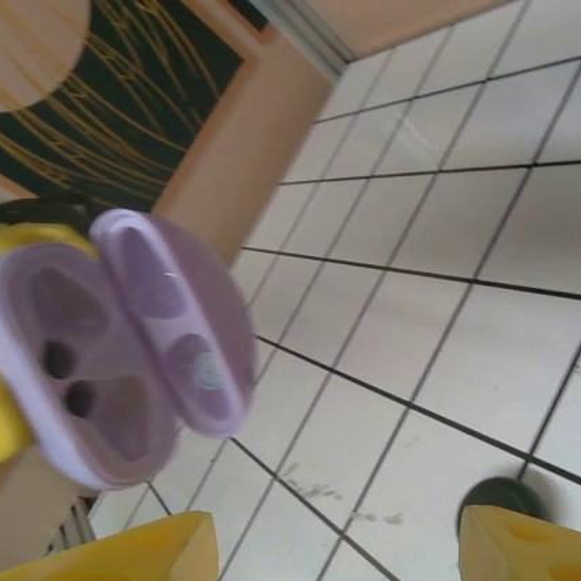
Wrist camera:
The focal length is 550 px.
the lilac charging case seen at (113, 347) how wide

About 1.7 inches

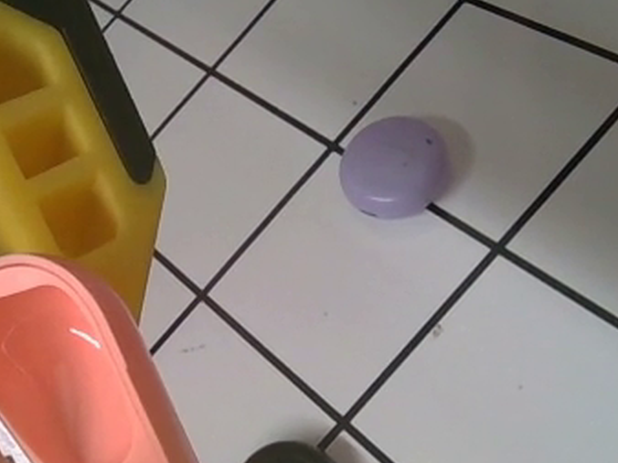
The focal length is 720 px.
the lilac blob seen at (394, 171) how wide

About 1.9 inches

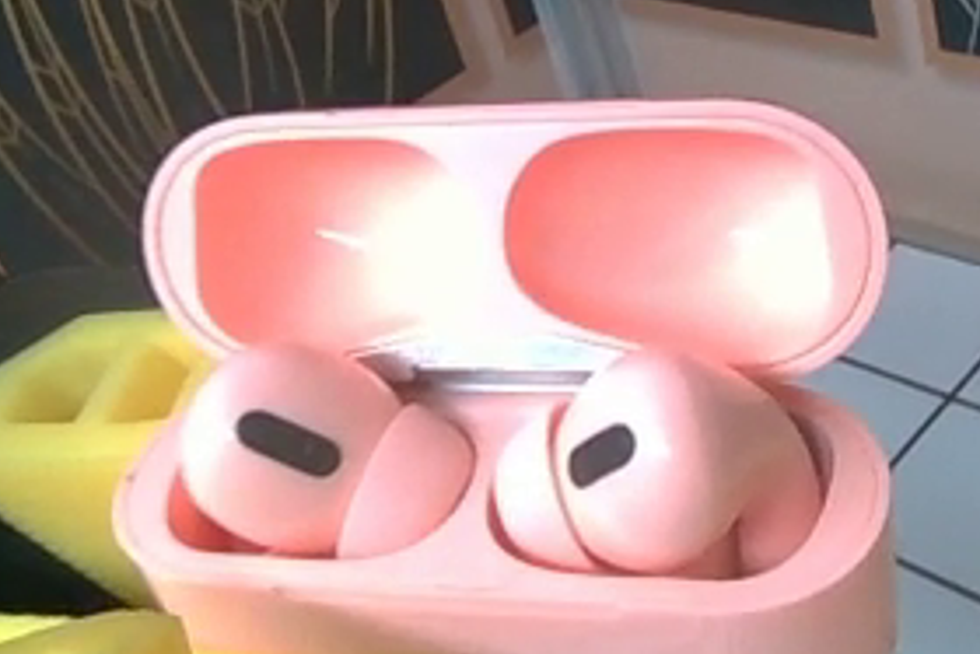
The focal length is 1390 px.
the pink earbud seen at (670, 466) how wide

About 0.6 inches

